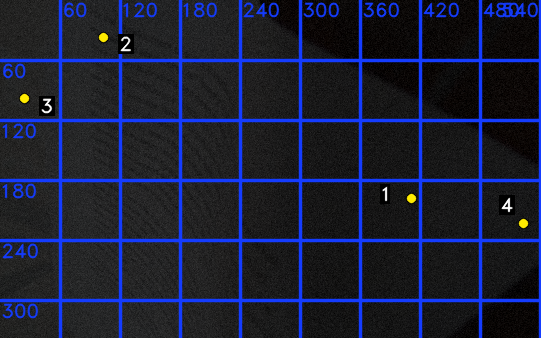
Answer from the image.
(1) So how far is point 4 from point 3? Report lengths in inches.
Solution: 8.0
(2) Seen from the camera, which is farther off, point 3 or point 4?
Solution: point 3
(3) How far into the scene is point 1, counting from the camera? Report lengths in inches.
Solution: 3.1
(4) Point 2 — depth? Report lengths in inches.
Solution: 5.8
